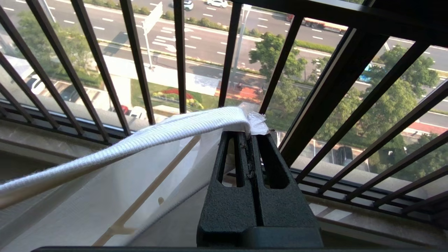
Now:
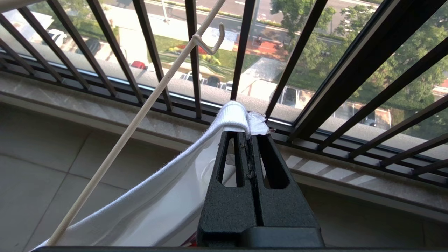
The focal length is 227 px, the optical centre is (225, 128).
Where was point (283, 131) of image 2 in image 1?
hidden
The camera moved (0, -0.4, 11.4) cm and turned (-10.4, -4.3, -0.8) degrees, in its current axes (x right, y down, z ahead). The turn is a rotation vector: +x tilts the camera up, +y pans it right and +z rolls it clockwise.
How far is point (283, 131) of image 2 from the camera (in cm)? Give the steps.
In image 1: hidden, so can't triangulate
Depth: about 83.2 cm
